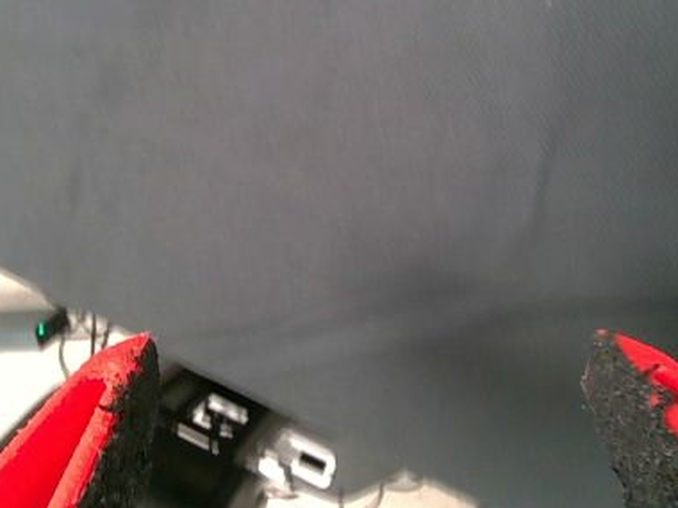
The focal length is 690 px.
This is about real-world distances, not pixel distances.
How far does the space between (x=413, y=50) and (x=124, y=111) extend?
3.09 inches

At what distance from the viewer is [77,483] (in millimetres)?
70

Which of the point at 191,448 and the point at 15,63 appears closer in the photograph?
the point at 15,63

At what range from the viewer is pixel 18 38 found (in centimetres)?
17.7

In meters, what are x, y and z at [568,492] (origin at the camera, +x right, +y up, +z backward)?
(0.056, -0.058, -0.175)

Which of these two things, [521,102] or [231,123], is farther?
[231,123]

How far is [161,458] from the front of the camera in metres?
0.50

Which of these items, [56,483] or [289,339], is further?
[289,339]

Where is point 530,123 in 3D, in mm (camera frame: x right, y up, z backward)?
(41, 28, -147)

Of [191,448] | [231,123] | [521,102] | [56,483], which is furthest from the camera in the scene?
[191,448]

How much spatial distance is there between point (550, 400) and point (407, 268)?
4.6 centimetres

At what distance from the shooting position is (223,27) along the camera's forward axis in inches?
6.26

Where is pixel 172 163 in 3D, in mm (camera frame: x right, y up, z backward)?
(-44, 24, -179)

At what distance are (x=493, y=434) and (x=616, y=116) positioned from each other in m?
0.08

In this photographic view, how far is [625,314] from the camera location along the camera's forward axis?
0.15 meters

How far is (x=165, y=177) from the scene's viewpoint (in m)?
0.18

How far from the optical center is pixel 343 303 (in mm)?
178

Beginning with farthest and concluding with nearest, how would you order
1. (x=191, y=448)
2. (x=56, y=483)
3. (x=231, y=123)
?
(x=191, y=448) → (x=231, y=123) → (x=56, y=483)

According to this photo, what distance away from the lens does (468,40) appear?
0.14m

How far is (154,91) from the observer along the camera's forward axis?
172 mm

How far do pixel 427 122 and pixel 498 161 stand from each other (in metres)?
0.02

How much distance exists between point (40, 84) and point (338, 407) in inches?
4.70

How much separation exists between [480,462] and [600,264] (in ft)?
0.20
